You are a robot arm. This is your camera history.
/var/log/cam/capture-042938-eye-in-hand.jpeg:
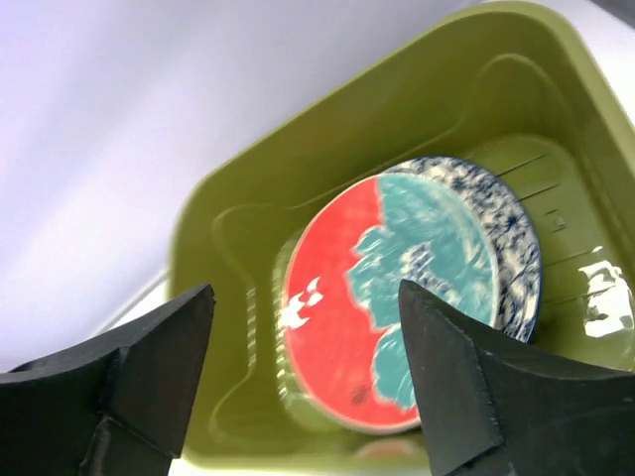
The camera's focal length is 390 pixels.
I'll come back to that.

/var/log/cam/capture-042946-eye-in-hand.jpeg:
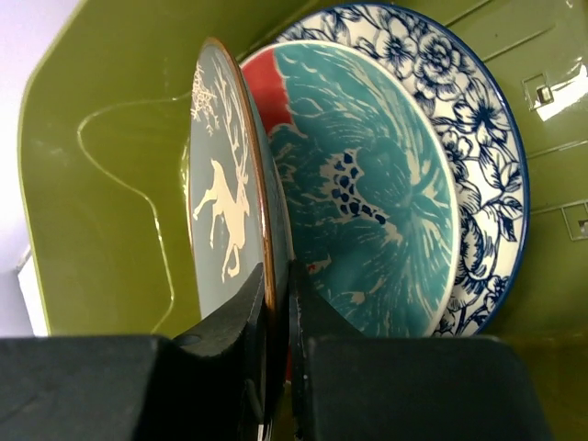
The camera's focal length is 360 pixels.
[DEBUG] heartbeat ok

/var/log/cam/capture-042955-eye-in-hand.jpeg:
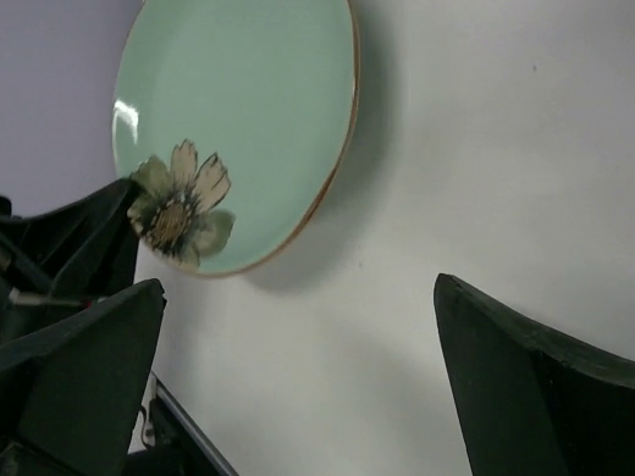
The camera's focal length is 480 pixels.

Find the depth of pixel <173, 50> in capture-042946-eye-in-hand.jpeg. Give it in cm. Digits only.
26.3

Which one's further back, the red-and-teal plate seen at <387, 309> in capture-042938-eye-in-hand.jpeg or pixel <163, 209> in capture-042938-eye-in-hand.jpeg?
pixel <163, 209> in capture-042938-eye-in-hand.jpeg

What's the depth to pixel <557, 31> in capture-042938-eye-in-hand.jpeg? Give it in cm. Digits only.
22.4

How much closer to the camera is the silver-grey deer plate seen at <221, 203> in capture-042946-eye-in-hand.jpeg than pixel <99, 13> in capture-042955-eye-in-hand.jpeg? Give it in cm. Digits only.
38.0

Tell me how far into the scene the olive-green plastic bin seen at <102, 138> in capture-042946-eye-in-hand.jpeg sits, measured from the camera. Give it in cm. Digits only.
30.9

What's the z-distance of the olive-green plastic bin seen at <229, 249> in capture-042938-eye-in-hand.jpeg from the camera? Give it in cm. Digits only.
45.2

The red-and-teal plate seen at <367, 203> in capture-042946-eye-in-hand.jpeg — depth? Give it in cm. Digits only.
20.3

